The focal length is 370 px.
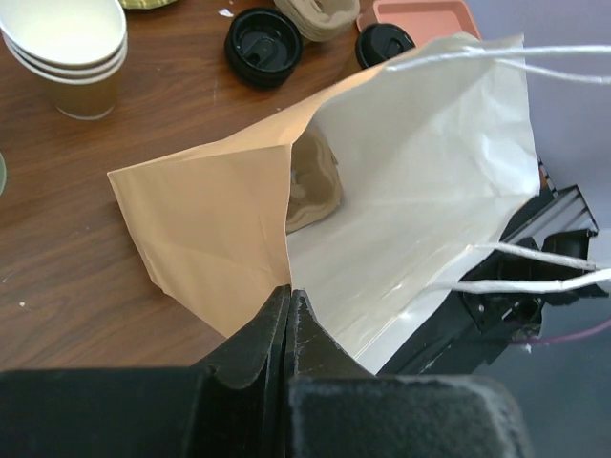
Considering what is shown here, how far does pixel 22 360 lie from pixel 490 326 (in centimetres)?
56.2

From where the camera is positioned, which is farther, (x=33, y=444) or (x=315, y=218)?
(x=315, y=218)

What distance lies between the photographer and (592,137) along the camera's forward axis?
0.67m

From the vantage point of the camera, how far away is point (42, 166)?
361mm

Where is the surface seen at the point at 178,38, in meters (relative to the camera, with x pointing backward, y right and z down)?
(-0.450, -0.163, -0.236)

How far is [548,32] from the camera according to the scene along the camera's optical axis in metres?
0.66

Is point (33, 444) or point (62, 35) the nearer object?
point (33, 444)

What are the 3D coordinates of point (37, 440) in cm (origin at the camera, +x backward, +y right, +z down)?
(-3.0, -2.2, 1.7)

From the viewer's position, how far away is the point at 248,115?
46.7cm

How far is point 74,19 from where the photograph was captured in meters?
0.29

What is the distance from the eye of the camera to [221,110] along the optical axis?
0.45m

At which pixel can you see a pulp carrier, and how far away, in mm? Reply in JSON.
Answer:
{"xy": [312, 186], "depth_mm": 378}

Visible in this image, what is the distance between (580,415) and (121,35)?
30.98 inches

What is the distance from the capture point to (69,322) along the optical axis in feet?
1.13

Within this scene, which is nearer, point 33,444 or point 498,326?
point 33,444

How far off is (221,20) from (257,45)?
0.07 meters

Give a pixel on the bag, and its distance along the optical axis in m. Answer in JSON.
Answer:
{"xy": [410, 182], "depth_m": 0.322}

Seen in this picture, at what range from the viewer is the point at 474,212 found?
29.8cm

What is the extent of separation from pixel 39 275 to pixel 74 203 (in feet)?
0.24
